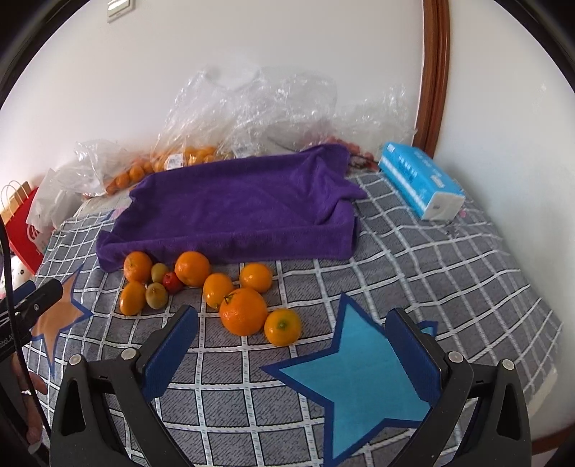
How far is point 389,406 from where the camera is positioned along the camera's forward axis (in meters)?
0.135

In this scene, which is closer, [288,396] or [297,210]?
[288,396]

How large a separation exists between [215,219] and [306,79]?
0.832 ft

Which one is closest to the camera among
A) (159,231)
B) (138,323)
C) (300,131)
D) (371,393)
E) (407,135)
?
(371,393)

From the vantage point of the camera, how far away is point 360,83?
0.422m

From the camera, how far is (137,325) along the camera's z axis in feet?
0.612

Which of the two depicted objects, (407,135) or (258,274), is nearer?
(258,274)

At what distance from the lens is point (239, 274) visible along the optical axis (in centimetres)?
24.1

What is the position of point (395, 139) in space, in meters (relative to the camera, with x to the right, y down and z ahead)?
(0.254, -0.258, 0.455)

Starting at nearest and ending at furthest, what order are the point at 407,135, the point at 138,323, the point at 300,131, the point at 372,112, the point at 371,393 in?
the point at 371,393 → the point at 138,323 → the point at 300,131 → the point at 372,112 → the point at 407,135

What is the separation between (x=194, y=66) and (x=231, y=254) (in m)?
0.460

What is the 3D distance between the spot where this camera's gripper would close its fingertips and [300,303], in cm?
8.7

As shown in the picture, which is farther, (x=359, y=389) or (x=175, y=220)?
(x=175, y=220)

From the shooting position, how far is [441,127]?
44.1cm

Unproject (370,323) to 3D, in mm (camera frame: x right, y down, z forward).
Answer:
(75, 75, 193)

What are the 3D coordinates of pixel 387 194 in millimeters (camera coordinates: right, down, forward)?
(154, -82, 327)

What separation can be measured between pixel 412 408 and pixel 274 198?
0.318 metres

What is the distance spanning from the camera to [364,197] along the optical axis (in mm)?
289

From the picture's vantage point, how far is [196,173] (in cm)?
36.7

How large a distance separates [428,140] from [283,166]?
1.479 feet

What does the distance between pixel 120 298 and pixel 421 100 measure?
763 mm

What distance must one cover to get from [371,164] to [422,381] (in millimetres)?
426

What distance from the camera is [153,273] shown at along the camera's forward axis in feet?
0.720

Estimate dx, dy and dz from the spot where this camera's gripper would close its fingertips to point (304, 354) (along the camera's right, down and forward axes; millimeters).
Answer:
(10, 58, 45)

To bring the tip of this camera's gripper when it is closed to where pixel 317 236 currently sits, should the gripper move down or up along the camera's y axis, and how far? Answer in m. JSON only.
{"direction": "up", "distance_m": 0.045}

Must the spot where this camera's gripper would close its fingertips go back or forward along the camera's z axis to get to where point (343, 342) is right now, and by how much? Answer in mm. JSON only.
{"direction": "forward", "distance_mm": 51}

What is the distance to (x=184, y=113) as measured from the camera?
37.4 centimetres
